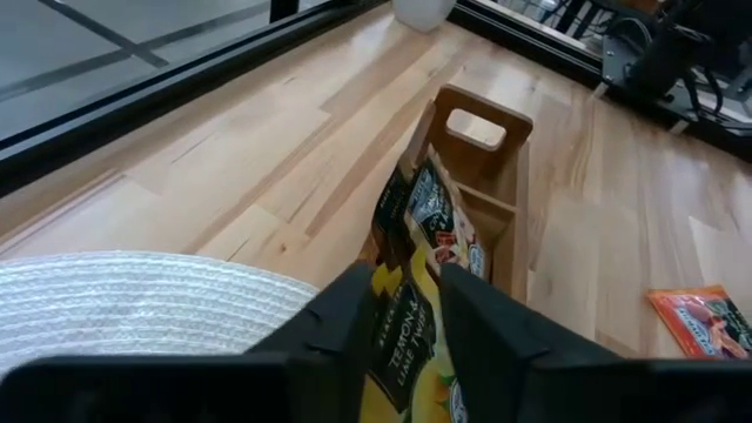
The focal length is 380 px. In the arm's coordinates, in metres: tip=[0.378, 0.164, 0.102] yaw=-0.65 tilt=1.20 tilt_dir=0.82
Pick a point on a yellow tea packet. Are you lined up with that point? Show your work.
Yellow tea packet: at (405, 323)
Where the gripper would land if lowered straight down: (388, 330)
Error right in the picture ≈ 0.007 m
Error up in the picture ≈ 0.004 m
Picture right, in the arm's axes = (cos(yaw), sin(yaw)) = (cos(-0.65), sin(-0.65)) = (0.796, -0.605)
Picture up, in the arm's axes = (-sin(yaw), cos(yaw)) = (0.605, 0.796)
Move = error right × picture right + error up × picture up = 0.007 × (0.796, -0.605) + 0.004 × (0.605, 0.796) = (0.008, -0.001) m
Target = tip + move = (0.378, 0.164) + (0.008, -0.001) = (0.386, 0.163) m
Length of the move = √(0.008² + (-0.001)²) = 0.008 m
Lined up (within 0.02 m)? 0.008 < 0.02, so yes
